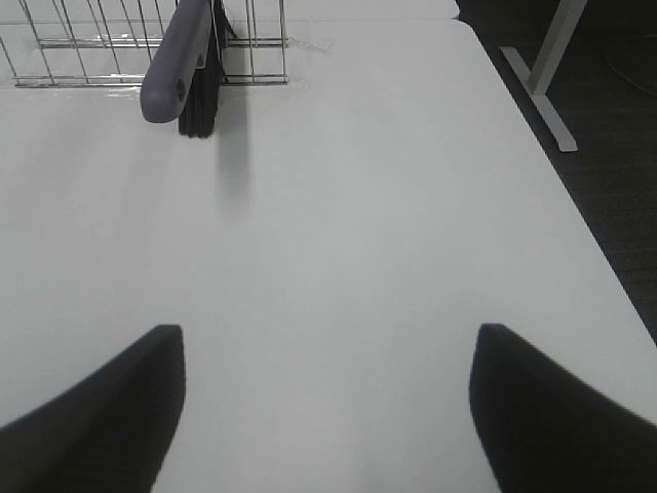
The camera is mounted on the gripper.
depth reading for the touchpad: not found
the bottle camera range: not visible
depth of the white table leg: 1660 millimeters
